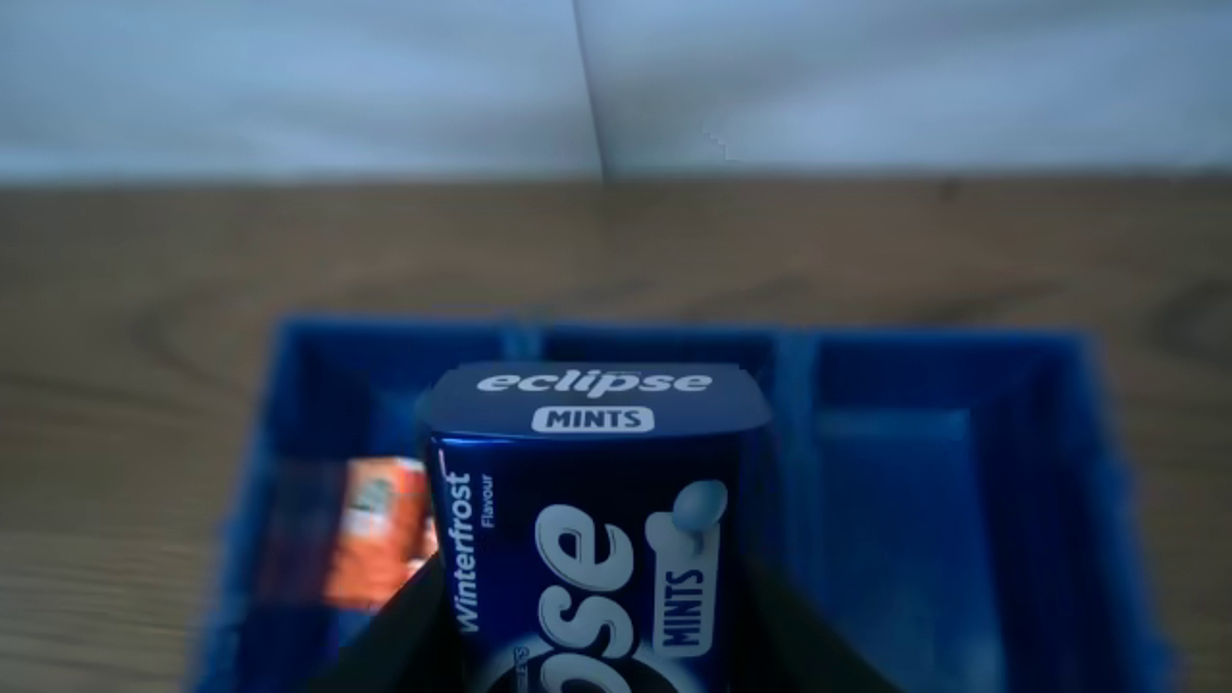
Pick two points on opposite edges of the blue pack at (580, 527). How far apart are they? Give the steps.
Real span ≈ 2.8 cm
Opposite edges: (437, 527), (734, 527)
Span in the image = 734 - 437 = 297 px
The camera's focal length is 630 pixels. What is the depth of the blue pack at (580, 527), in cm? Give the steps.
Distance = focal length × real span / span in the image = 630 × 2.8 / 297 = 5.9 cm
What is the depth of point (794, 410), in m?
0.21
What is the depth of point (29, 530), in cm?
30.6
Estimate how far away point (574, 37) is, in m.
0.24
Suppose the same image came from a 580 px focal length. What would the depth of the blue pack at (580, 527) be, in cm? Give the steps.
Distance = focal length × real span / span in the image = 580 × 2.8 / 297 = 5.5 cm
